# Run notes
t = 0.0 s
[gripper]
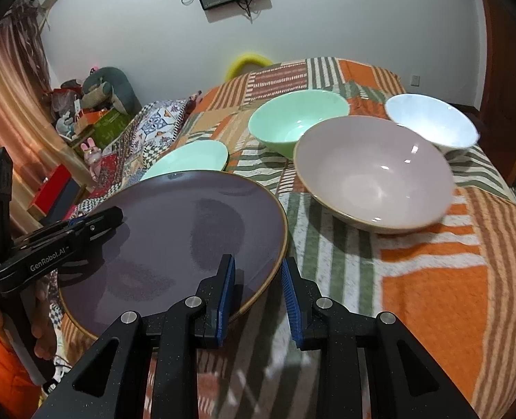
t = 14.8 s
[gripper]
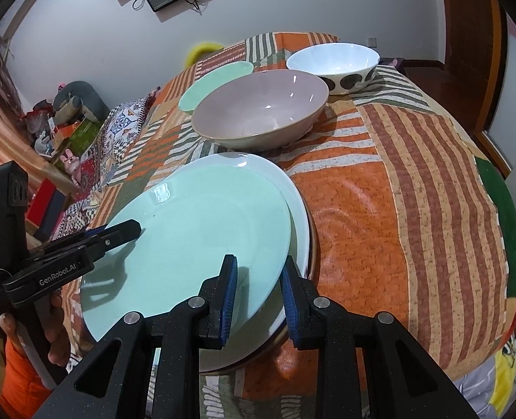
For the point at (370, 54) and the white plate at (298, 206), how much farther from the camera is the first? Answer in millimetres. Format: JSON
{"estimate_mm": 85}

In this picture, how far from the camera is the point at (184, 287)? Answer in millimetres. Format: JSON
{"estimate_mm": 132}

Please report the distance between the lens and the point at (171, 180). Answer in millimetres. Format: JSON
{"estimate_mm": 197}

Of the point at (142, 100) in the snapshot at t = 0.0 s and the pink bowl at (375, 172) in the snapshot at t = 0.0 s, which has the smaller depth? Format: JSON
{"estimate": "pink bowl at (375, 172) in the snapshot at t = 0.0 s"}

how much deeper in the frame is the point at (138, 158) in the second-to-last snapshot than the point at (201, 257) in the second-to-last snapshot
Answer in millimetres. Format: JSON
{"estimate_mm": 472}

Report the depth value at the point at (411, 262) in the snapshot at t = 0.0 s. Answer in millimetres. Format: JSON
{"estimate_mm": 136}

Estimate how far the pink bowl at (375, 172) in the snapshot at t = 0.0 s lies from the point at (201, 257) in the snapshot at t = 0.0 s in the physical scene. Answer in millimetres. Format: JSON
{"estimate_mm": 198}

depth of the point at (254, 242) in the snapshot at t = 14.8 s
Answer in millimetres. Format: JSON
{"estimate_mm": 132}

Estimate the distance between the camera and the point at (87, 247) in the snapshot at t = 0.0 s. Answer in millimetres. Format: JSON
{"estimate_mm": 150}

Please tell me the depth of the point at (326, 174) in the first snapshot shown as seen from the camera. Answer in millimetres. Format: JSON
{"estimate_mm": 204}

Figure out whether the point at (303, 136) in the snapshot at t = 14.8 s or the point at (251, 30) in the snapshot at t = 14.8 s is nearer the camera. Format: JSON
{"estimate": "point at (303, 136) in the snapshot at t = 14.8 s"}

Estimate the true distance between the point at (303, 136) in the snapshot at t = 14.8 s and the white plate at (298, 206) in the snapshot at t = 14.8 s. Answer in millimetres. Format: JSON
{"estimate_mm": 112}

